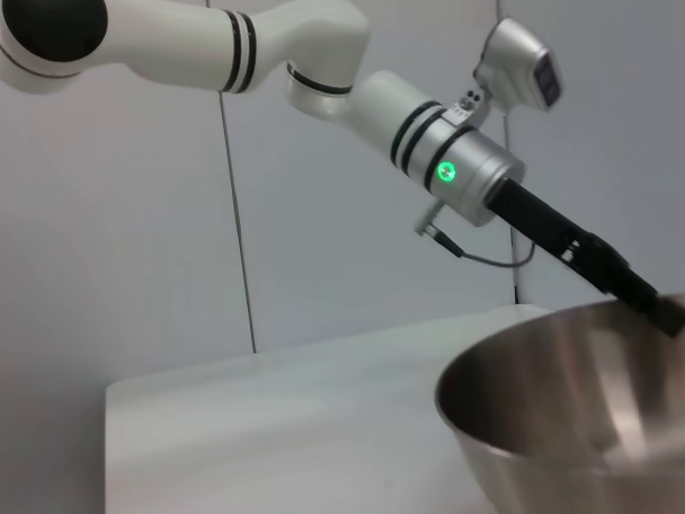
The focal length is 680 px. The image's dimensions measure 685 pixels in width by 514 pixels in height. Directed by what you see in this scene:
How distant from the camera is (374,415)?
25.63 inches

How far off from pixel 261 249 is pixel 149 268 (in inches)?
5.77

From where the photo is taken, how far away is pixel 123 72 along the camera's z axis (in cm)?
84.1

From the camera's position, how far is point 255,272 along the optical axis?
0.920 metres

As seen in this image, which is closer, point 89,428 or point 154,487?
point 154,487

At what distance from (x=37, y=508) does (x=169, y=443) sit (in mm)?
346

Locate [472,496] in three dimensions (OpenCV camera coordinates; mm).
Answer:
(90, 166, 474)

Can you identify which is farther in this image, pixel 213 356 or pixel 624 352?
pixel 213 356

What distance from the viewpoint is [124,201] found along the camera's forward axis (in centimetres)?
85.7

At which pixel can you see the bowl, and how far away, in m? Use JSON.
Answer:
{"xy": [583, 408], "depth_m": 0.487}

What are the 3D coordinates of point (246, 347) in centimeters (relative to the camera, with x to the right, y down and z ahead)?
(-13.1, 12.3, 92.8)

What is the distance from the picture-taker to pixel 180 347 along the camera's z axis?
89.9 cm

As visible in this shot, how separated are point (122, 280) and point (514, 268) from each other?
22.59 inches

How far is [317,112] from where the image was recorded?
575 mm

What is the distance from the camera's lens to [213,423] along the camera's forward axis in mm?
677

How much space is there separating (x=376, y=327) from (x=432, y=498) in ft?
1.694

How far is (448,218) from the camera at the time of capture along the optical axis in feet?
3.309

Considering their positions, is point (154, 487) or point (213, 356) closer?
point (154, 487)
